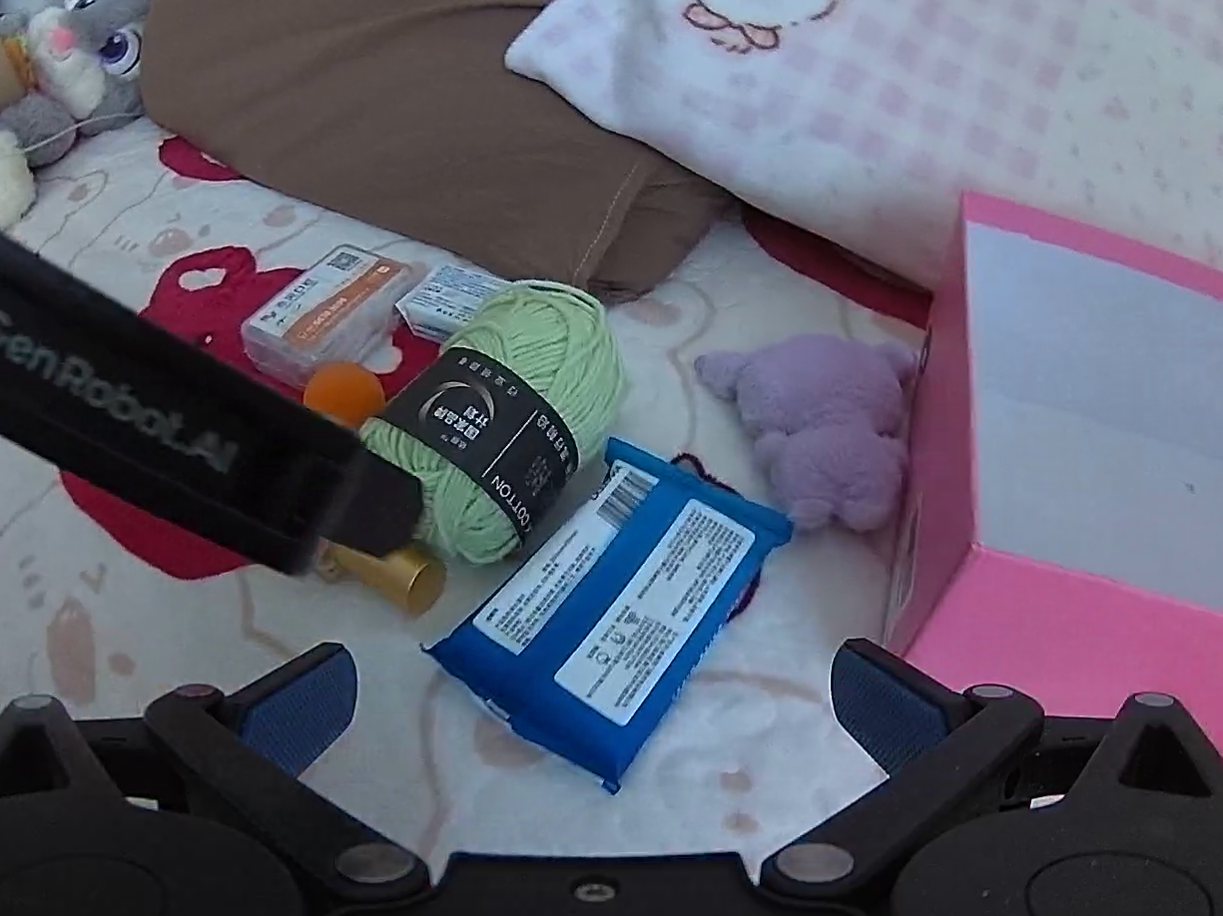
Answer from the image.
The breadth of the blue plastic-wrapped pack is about 7 cm.
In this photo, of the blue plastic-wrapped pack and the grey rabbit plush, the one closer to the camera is the blue plastic-wrapped pack.
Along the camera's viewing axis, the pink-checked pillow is 29 cm out.
